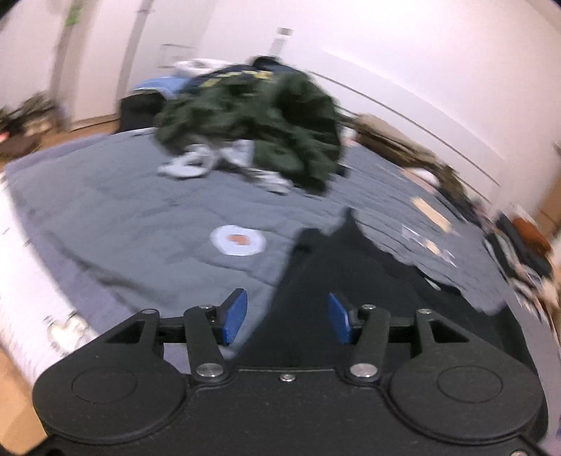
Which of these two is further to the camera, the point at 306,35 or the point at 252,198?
the point at 306,35

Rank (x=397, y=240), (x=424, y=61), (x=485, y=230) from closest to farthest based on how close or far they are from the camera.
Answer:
1. (x=397, y=240)
2. (x=485, y=230)
3. (x=424, y=61)

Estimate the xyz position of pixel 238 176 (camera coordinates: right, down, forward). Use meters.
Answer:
(-0.099, -0.110, 0.519)

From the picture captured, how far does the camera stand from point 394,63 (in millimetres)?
1541

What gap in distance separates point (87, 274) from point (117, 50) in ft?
6.073

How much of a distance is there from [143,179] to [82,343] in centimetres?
28.3

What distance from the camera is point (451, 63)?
54.79 inches

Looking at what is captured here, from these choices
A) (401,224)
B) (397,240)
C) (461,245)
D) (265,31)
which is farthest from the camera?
(265,31)

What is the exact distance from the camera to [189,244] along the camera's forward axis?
1.055 feet

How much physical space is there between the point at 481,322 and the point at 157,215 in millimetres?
594

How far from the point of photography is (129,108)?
0.827 metres

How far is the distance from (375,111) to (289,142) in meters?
1.439

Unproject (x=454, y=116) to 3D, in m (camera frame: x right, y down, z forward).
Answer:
(1.262, -0.869, 1.554)

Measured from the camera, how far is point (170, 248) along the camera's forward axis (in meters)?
0.303

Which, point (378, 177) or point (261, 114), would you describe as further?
point (378, 177)

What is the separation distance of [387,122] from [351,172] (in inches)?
42.64

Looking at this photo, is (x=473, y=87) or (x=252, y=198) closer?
(x=252, y=198)

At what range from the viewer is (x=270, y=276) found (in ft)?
1.089

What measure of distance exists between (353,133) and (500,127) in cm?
129.9

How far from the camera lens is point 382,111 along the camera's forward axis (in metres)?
1.672

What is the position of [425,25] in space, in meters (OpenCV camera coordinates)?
(1.052, -1.573, 1.324)

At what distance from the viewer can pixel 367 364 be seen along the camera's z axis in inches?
2.46

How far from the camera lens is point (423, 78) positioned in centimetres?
151.7
